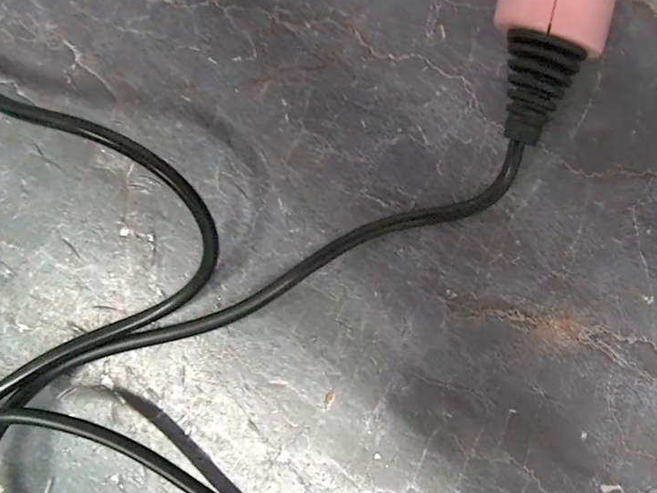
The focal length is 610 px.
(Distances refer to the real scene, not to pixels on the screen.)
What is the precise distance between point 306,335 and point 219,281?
3.4 centimetres

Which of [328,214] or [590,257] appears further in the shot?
[328,214]

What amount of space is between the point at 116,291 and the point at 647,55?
192 mm

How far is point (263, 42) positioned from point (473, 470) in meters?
0.150

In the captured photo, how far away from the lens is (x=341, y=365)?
21.2cm

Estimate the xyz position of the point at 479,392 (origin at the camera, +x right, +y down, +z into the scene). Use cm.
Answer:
(5.1, 4.6, 19.9)

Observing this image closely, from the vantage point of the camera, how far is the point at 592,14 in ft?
0.528

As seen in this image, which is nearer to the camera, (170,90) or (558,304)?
(558,304)

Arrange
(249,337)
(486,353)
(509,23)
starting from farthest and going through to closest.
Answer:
(249,337), (486,353), (509,23)

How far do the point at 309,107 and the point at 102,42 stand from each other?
0.070 m

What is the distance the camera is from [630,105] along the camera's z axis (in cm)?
18.3

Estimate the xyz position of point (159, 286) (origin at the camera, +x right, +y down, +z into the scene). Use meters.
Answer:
(-0.053, 0.014, 0.230)

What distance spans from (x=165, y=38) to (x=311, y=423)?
127 millimetres

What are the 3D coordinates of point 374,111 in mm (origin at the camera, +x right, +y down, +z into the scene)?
(17, -41, 208)

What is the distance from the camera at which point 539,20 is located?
0.536 ft

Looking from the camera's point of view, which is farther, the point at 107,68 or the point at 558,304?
the point at 107,68

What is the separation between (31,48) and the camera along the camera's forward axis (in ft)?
0.790

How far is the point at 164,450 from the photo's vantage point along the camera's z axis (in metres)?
0.231

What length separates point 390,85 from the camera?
0.206 meters

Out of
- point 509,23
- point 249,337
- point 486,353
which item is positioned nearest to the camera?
point 509,23

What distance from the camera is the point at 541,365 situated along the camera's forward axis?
192 millimetres

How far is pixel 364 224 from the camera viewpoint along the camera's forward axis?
209 millimetres

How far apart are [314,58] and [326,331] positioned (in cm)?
8.4
